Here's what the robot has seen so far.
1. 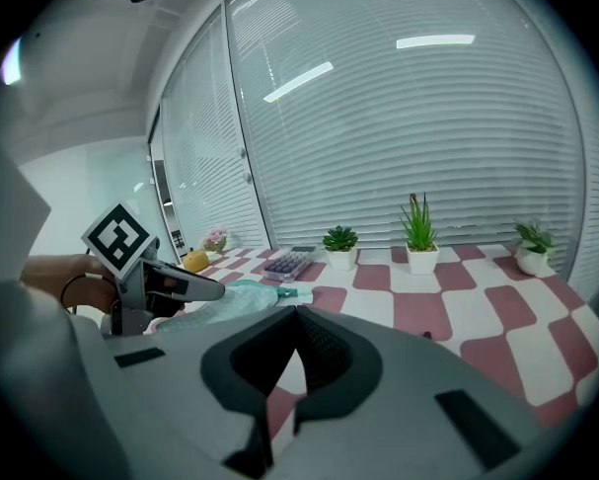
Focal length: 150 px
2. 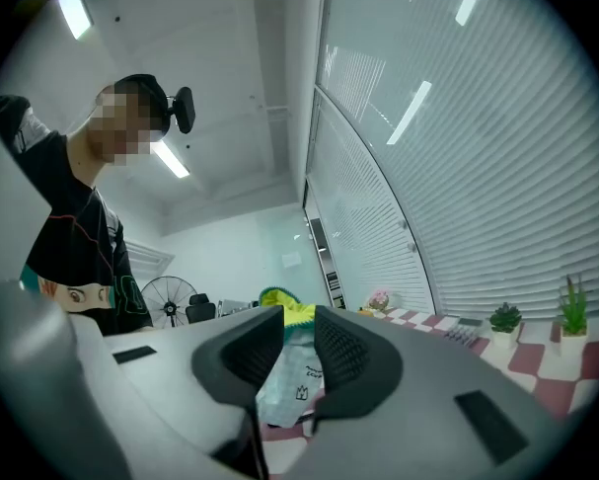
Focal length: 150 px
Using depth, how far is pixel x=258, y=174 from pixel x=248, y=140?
0.862 m
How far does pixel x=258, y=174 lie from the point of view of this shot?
3.012 m
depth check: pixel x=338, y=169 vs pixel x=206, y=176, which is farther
pixel x=206, y=176
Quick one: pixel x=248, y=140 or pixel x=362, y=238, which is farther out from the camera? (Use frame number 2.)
pixel x=248, y=140
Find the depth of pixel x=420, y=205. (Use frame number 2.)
0.442 m
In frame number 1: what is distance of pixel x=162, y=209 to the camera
1.551 m
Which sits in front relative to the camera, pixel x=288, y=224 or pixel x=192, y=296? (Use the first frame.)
pixel x=192, y=296
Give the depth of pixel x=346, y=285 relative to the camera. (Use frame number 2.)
1.338 m
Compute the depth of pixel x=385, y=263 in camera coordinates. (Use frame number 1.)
0.281 m
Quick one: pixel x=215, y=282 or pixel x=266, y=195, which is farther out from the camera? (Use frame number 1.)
pixel x=266, y=195
